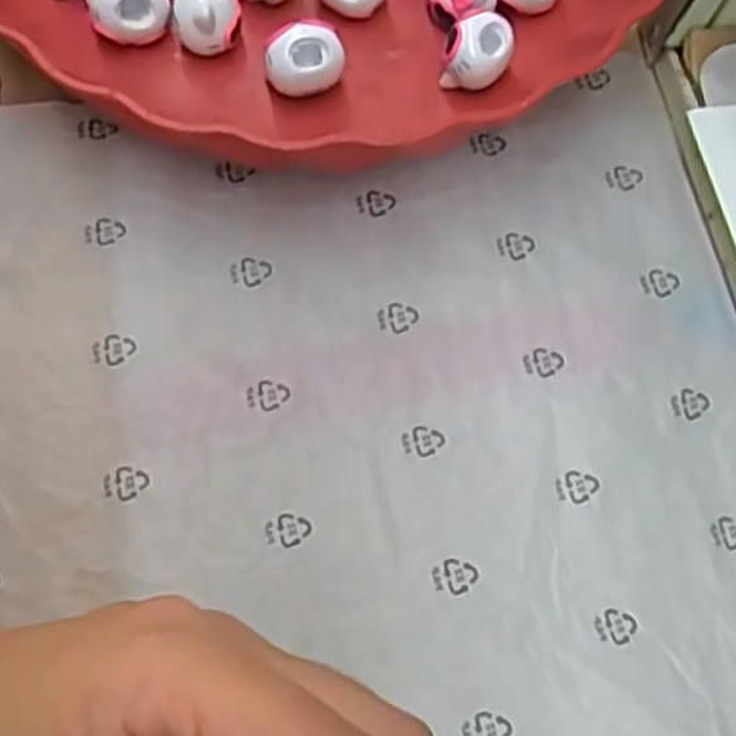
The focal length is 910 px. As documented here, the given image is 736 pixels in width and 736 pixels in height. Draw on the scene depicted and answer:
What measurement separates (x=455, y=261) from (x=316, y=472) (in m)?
0.080

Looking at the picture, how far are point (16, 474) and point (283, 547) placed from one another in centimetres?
7.7

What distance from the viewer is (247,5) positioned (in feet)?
1.034

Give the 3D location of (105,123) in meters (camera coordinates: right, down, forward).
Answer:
(-0.084, -0.078, 0.287)

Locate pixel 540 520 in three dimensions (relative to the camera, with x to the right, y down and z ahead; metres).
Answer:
(0.048, 0.043, 0.257)

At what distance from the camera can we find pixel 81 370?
0.842 feet

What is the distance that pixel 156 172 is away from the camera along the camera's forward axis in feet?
0.921

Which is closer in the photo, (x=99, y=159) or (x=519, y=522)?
(x=519, y=522)

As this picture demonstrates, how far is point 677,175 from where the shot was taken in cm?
30.6

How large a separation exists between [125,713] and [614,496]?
16.3 centimetres

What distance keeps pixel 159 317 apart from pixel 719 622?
0.178m

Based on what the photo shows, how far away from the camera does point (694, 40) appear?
30.6 cm

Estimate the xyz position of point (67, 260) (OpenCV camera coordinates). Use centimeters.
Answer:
(-9.0, -3.2, 26.9)

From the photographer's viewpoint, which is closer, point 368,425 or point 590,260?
point 368,425

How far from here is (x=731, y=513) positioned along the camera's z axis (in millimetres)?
268

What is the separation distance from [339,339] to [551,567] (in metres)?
0.088

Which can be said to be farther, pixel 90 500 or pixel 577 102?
pixel 577 102

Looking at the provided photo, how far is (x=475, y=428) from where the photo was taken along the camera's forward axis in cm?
26.6

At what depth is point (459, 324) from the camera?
27.7cm

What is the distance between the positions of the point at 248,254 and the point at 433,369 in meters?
0.065

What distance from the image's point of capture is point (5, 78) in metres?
0.296

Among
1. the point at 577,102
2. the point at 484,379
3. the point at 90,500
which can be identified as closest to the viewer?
the point at 90,500

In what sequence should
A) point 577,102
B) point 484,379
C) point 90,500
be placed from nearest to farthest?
point 90,500
point 484,379
point 577,102
